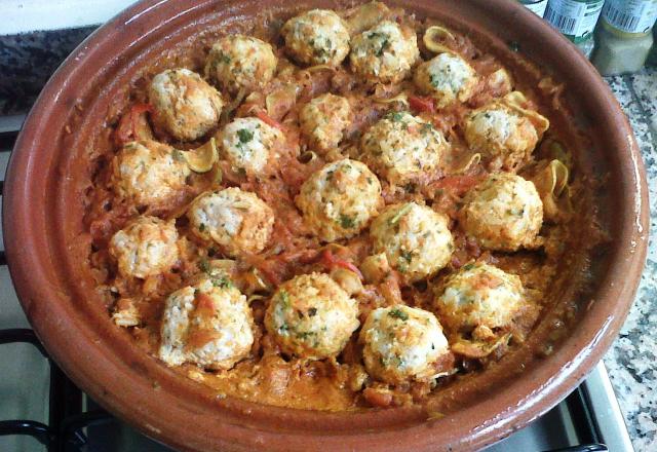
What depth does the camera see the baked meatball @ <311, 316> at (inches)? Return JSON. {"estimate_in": 20.0}
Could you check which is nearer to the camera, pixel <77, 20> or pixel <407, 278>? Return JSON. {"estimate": "pixel <407, 278>"}
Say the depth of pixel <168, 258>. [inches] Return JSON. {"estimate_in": 21.1}
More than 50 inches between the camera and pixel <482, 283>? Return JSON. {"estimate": false}
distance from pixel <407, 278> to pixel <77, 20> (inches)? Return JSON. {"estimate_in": 11.6}
